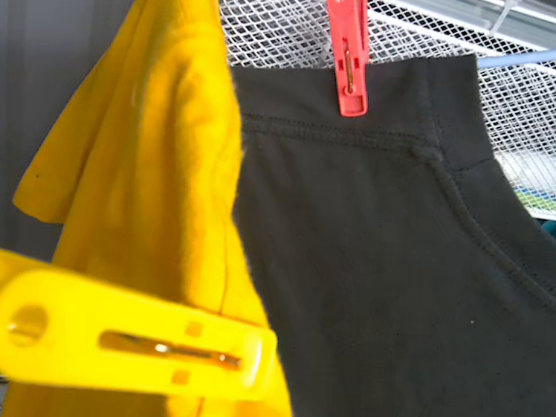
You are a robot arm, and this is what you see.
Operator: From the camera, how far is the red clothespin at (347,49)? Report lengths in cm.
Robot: Approximately 22.6 cm.
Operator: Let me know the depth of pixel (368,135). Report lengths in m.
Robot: Approximately 0.243 m.
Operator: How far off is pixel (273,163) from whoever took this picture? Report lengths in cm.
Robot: Approximately 26.3 cm.
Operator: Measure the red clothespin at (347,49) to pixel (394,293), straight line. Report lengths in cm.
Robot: Approximately 12.1 cm.
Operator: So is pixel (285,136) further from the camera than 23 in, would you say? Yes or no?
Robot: No.
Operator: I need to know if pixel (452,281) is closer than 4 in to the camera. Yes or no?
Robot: No.
